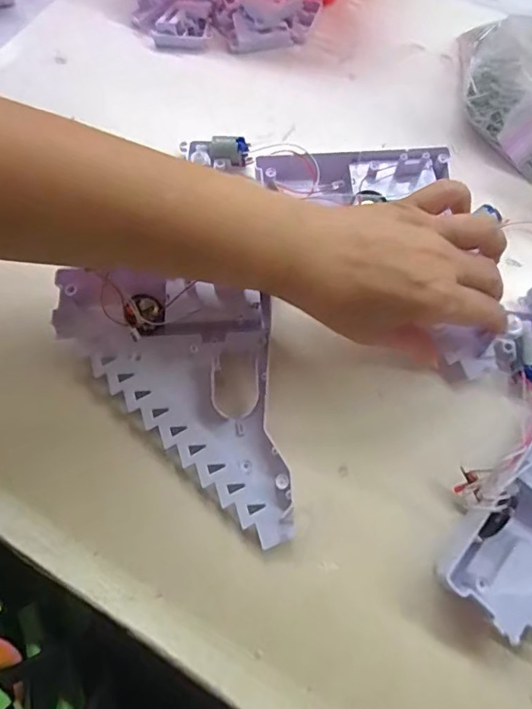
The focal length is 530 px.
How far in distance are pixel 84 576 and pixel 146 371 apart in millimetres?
109

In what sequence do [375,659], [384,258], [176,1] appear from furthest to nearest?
1. [176,1]
2. [375,659]
3. [384,258]

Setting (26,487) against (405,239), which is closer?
(405,239)

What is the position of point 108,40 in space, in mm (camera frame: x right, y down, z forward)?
(-138, -279, 421)

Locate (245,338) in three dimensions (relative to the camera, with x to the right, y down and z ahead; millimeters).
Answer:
(-12, -14, 329)

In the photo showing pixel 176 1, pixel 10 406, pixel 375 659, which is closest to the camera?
pixel 375 659

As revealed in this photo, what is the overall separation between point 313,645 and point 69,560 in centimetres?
13.2

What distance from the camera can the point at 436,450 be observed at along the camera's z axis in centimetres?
32.1

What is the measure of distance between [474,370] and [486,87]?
0.216 meters

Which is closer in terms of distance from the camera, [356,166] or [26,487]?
[26,487]

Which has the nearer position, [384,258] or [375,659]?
[384,258]

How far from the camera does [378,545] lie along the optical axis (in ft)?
1.011

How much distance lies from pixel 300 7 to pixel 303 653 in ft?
1.549

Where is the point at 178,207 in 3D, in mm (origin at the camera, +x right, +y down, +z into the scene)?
(-42, -73, 245)

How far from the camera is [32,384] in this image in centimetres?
32.8

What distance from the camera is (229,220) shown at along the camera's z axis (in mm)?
250

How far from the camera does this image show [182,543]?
1.001 ft

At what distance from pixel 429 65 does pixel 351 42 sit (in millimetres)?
70

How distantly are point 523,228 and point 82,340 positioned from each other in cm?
30.7

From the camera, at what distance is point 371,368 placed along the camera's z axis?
0.332 meters

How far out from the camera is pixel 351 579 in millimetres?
303

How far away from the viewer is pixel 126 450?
31.8 cm

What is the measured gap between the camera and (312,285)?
0.265 metres
